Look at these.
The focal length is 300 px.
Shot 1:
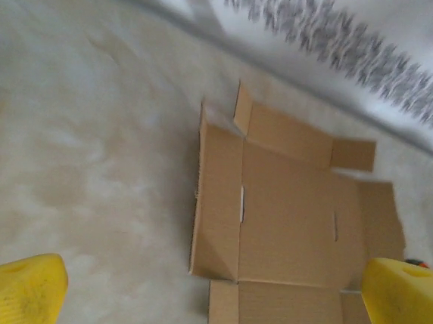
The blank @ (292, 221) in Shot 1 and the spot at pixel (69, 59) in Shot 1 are 282 millimetres apart.
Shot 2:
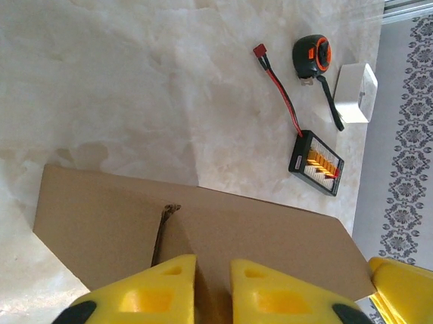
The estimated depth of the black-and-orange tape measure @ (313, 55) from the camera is 396 millimetres.
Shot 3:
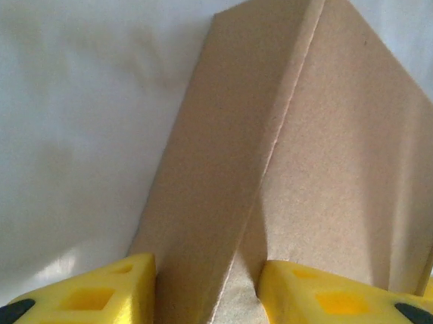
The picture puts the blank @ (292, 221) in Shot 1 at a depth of 344 millimetres.
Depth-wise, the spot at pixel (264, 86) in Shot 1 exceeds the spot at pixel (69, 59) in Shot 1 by 129 millimetres.
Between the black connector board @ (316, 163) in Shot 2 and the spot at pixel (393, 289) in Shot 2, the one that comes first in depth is the spot at pixel (393, 289) in Shot 2.
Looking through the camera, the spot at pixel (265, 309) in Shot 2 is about 71 millimetres away.
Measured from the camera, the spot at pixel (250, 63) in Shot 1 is 391 millimetres away.
